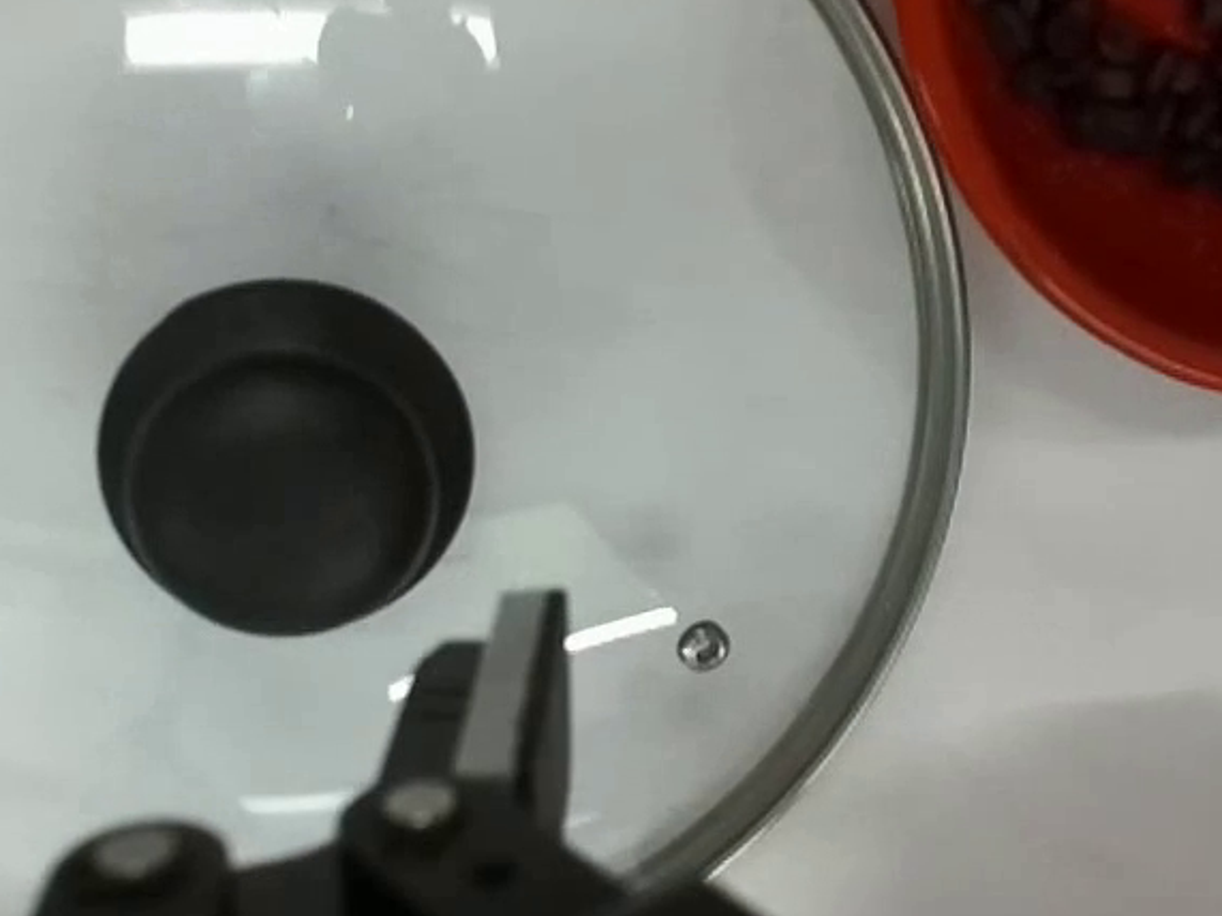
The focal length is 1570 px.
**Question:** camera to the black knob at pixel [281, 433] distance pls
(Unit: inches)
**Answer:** Around 9.0 inches

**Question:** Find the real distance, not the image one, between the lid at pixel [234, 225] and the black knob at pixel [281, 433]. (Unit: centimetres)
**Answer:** Around 5.8 centimetres

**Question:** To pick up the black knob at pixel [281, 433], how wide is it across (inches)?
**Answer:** Around 2.2 inches

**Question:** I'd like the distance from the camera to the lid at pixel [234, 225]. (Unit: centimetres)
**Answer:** Around 27.0 centimetres

